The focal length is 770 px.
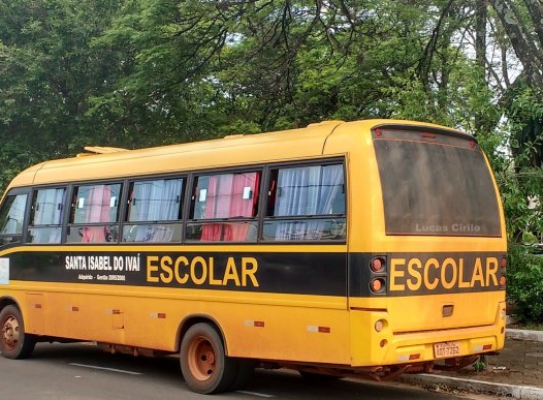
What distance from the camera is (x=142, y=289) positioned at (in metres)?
10.0

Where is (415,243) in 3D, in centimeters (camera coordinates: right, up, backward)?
(147, -44, -786)

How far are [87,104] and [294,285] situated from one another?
1173 centimetres

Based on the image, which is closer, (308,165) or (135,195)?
(308,165)

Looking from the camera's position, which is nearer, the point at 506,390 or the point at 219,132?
the point at 506,390

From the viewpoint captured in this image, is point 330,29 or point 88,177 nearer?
point 88,177

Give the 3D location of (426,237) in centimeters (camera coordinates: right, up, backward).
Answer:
(161, -38, -801)

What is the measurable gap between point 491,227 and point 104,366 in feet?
20.2

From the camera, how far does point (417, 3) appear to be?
17954 millimetres

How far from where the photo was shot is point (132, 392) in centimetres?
938

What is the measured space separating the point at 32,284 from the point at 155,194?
311cm

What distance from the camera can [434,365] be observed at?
8.61 m

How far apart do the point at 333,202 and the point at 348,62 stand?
36.5ft

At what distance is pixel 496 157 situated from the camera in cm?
1067

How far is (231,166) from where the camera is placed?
9.15 meters

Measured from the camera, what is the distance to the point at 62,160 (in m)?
12.2

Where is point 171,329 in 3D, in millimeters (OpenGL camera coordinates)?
(-1237, -1601, -9530)

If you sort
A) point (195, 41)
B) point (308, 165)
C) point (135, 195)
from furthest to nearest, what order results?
point (195, 41), point (135, 195), point (308, 165)

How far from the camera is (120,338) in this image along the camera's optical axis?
33.8 ft

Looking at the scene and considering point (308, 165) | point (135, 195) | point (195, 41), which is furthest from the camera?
point (195, 41)

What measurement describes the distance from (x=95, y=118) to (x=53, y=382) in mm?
9199

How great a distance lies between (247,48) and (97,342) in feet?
31.7

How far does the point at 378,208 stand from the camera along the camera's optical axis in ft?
25.0
